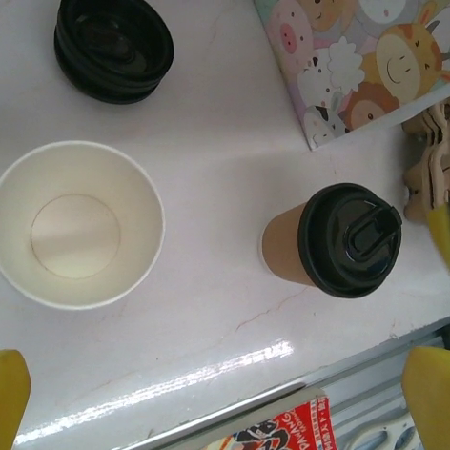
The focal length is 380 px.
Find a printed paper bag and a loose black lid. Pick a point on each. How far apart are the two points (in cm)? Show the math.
Printed paper bag: at (371, 58), depth ≈ 29.2 cm
Loose black lid: at (113, 48), depth ≈ 29.9 cm
Difference in the image plane ≈ 20.4 cm
Depth difference = 29.9 - 29.2 = 0.7 cm
Distance = √(difference in the image plane² + depth difference²) = √(20.4² + 0.7²) = 20.4 cm
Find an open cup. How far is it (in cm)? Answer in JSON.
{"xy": [75, 223], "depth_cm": 27.6}
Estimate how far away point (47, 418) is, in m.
0.278
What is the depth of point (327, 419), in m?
0.345
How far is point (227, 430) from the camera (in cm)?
31.3
